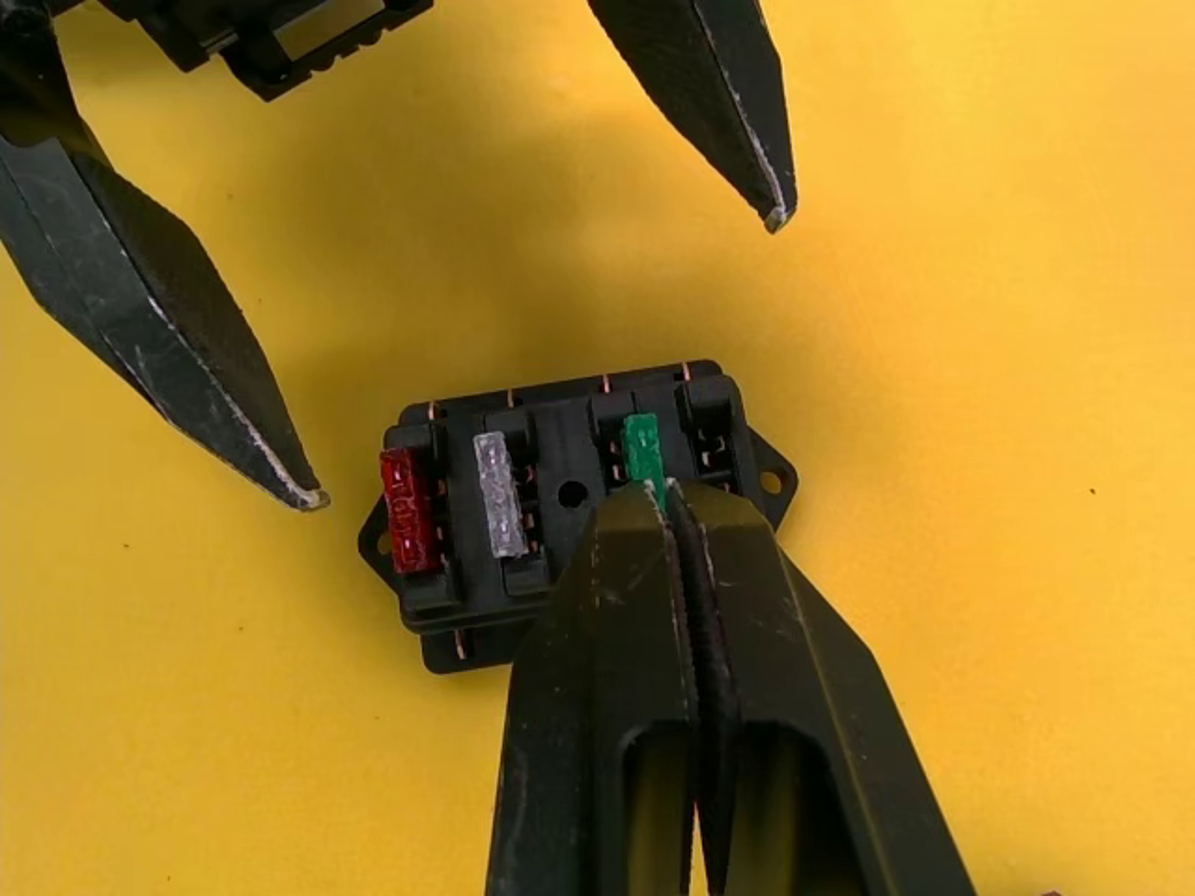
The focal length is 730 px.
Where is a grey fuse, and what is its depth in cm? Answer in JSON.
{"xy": [505, 518], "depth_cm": 11.4}
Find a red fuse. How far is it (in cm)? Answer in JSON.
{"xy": [413, 532], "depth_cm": 11.4}
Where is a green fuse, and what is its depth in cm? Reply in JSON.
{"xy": [641, 430], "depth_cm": 11.2}
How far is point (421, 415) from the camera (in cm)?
13.0
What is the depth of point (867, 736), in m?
0.060
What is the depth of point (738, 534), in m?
0.077
